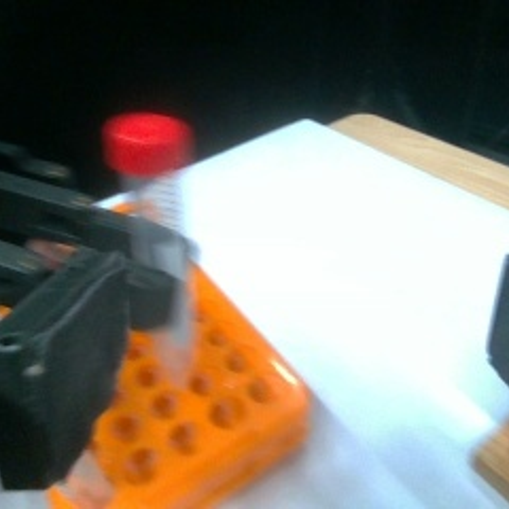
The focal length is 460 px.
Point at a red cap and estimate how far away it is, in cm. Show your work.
Pixel: (149, 138)
Endpoints: (147, 113), (147, 177)
Apparent size = 177 - 113 = 64 px
Real size ~ 1.7 cm
Distance = focal length * real size / apparent size = 460 * 1.7 / 64 = 12.2 cm
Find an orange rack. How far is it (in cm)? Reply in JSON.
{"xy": [189, 440], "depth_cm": 22.0}
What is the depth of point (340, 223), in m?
0.411
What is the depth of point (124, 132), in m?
0.118
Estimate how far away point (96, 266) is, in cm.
8.2
